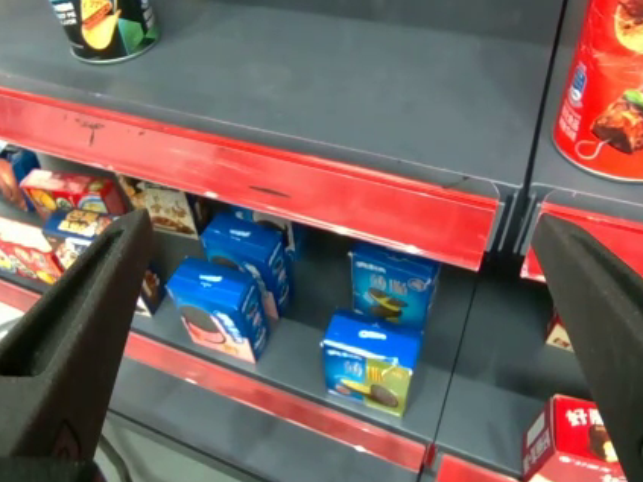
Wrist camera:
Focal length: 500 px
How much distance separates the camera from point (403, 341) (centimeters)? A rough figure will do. 51 centimeters.
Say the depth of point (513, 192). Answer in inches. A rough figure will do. 11 inches.
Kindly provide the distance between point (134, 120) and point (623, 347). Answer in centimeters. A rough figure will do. 31 centimeters.
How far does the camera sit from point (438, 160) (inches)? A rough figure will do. 12 inches.
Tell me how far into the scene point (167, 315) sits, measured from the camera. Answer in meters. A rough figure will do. 0.64 meters.
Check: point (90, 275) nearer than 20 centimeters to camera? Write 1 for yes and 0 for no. 1
